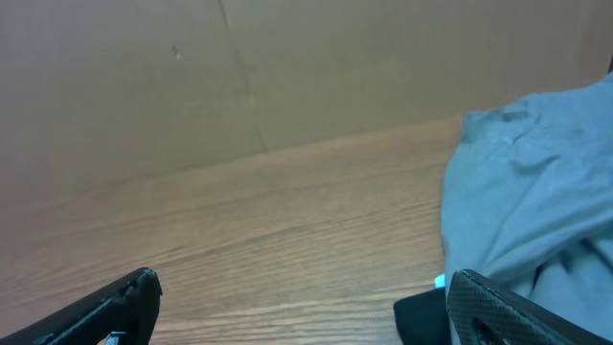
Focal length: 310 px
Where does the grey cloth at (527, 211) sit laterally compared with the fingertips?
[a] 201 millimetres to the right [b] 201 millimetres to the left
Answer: a
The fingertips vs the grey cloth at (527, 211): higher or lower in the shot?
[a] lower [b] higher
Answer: a
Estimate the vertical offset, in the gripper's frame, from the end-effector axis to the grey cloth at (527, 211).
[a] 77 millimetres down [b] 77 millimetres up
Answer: a
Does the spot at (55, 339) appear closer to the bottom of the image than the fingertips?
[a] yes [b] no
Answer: a
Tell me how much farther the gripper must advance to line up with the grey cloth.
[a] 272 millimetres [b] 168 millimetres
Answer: b
